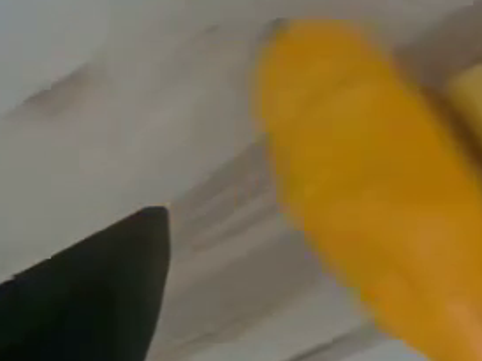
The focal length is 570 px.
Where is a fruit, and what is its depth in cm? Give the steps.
Pixel: (380, 189)
Edge pixels: (321, 255), (462, 149)
Apparent size = √((462 - 321)² + (255 - 149)²) = 176 px
Physical size ≈ 4.7 cm
Depth = focal length × physical size / apparent size = 570 × 4.7 / 176 = 15.2 cm
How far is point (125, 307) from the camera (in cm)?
8.5
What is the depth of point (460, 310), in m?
0.151
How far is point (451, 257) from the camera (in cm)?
14.6
